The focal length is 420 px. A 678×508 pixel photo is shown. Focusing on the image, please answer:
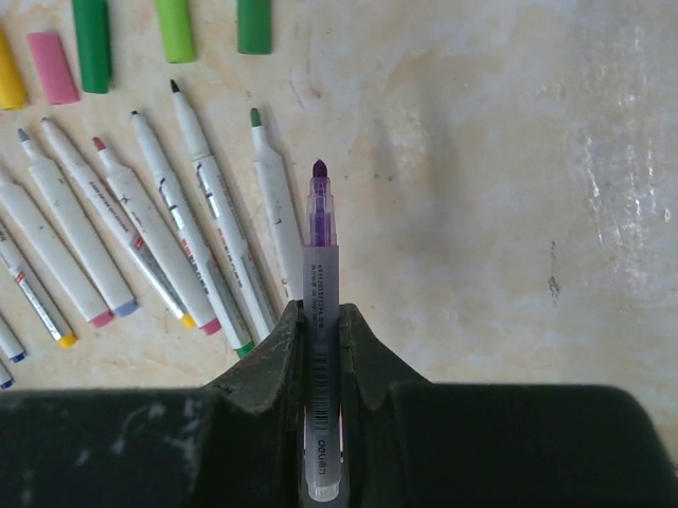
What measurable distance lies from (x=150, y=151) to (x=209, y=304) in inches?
3.08

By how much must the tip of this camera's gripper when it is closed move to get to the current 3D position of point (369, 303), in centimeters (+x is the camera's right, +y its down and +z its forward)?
(1.7, 0.1, 3.9)

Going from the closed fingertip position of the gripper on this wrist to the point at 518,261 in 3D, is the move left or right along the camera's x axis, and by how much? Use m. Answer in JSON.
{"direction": "right", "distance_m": 0.073}

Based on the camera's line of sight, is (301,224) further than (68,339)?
No

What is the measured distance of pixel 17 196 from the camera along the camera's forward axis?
23.5 cm

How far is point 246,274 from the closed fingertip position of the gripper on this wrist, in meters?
0.06

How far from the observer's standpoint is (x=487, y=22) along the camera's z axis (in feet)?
0.44

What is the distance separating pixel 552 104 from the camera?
5.40 inches

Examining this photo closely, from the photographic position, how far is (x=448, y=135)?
15.2 centimetres

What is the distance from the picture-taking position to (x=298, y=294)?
18.7 centimetres

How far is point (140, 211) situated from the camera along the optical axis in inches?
7.95

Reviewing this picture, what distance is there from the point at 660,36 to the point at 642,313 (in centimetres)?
9.2

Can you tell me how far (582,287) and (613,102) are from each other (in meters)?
0.07

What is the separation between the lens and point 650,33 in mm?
123

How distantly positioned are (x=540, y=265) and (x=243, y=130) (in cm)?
13.3

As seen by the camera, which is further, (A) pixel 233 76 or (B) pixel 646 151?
(A) pixel 233 76

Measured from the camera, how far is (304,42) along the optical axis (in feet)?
0.52

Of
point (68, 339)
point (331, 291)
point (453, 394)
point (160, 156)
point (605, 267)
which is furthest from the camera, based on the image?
point (68, 339)

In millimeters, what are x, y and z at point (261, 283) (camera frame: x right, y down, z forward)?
(-37, 12, 199)

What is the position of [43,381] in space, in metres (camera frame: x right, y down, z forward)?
(-0.219, 0.092, 0.304)

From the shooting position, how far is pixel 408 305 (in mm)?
181

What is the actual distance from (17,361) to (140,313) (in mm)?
134

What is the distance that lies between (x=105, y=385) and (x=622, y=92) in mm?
322

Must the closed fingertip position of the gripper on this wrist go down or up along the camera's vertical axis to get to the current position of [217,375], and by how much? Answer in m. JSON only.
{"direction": "down", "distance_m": 0.048}

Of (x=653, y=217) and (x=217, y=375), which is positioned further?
(x=217, y=375)

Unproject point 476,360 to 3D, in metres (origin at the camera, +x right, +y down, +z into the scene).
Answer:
(0.060, 0.045, 0.180)

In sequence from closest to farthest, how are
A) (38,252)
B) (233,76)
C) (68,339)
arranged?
1. (233,76)
2. (38,252)
3. (68,339)
